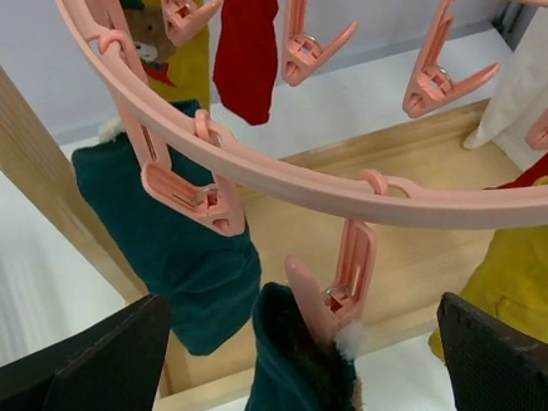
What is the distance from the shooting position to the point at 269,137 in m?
0.66

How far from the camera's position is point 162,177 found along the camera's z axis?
20.2 centimetres

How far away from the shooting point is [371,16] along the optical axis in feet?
2.27

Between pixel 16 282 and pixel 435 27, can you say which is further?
pixel 16 282

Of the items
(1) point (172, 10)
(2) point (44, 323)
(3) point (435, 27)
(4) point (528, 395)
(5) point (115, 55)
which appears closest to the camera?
(4) point (528, 395)

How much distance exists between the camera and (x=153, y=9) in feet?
0.88

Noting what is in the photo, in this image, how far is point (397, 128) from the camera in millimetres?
594

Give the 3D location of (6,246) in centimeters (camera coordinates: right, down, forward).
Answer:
(-32.1, 5.1, 59.9)

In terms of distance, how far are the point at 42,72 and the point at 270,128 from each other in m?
0.28

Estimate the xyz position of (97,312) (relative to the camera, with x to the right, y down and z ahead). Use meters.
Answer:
(-0.199, 0.121, 0.552)

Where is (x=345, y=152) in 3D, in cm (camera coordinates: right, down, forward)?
(8.5, -6.2, 58.9)

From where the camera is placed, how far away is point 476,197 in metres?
0.14

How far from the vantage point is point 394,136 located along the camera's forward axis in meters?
0.60

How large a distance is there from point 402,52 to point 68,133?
48.8 cm

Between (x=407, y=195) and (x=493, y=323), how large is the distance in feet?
0.14

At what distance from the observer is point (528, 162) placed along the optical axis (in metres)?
0.60

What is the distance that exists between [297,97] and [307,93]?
1.6 centimetres

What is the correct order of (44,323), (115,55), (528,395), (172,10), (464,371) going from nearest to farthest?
1. (528,395)
2. (464,371)
3. (115,55)
4. (172,10)
5. (44,323)

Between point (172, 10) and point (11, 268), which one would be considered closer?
point (172, 10)

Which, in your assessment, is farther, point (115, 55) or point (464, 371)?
point (115, 55)

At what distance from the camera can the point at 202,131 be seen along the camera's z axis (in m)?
0.15

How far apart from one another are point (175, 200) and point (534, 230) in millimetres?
186

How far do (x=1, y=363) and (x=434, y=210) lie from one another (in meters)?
0.55
